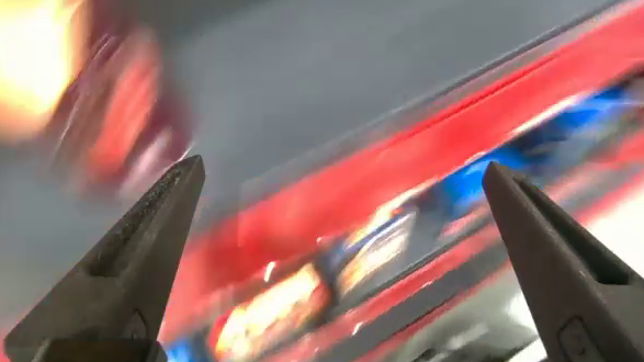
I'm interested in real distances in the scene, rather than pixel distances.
distance from pixel 192,149 to pixel 336,112 ... 8 centimeters
pixel 336,112 range from camera ... 19 centimeters
pixel 301,133 camera distance ... 19 centimeters
camera range to pixel 100,52 ... 13 centimeters
pixel 85,230 camera distance ... 17 centimeters
